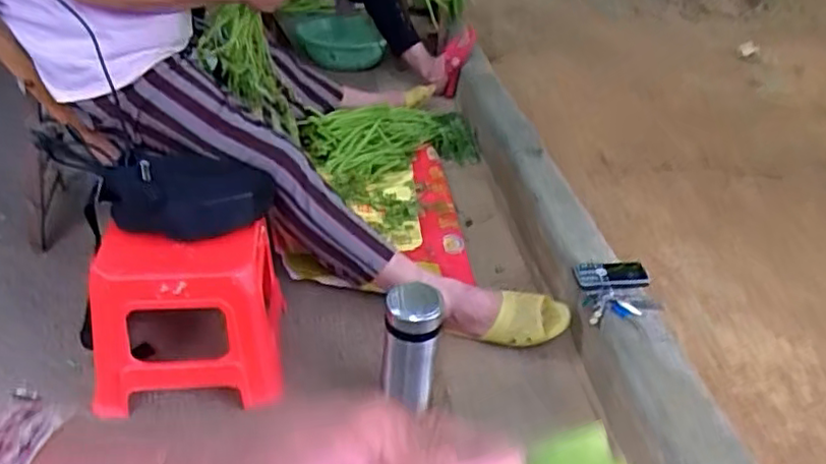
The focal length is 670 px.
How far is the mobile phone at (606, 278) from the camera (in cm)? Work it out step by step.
Edges: (574, 277), (647, 273)
Real span across the line of sight ≈ 12.4 cm
Span in the image = √((647 − 574)² + (277 − 273)²) = 73 px
Distance = focal length × real span / span in the image = 670 × 12.4 / 73 = 113.8 cm
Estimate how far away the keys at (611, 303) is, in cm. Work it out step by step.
Edges: (588, 322), (641, 311)
Real span across the line of sight ≈ 8.9 cm
Span in the image = √((641 − 588)² + (322 − 311)²) = 54 px
Distance = focal length × real span / span in the image = 670 × 8.9 / 54 = 110.4 cm
